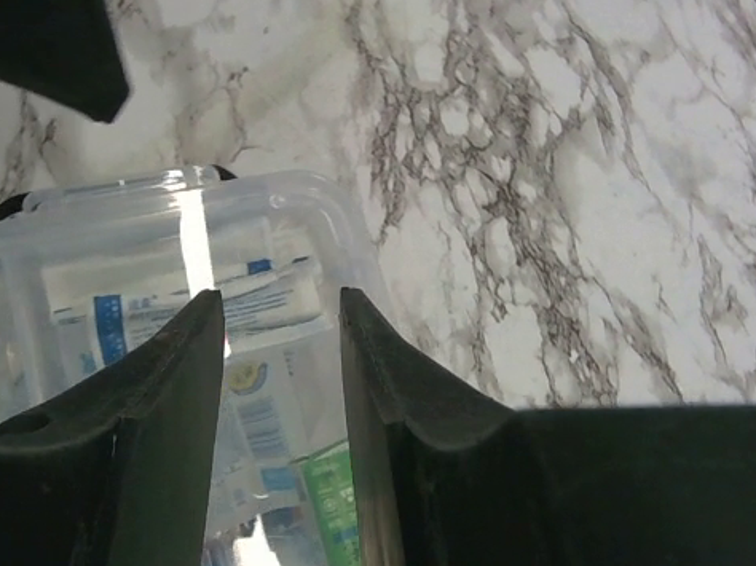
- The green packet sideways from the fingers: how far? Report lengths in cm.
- Right by 1.2 cm
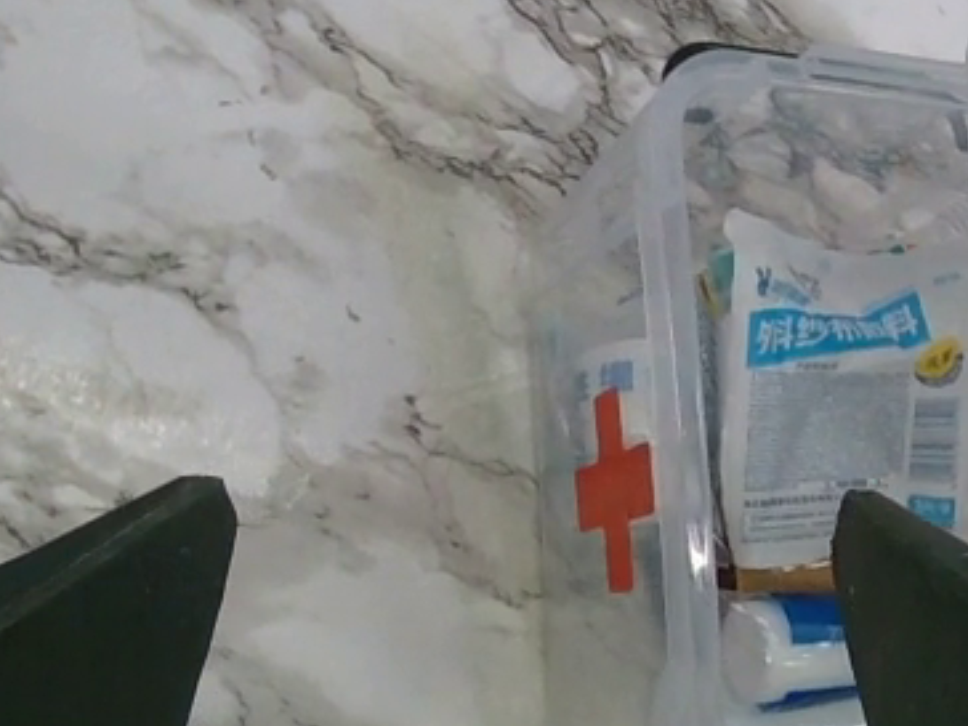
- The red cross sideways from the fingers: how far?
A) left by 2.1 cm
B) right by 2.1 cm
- B
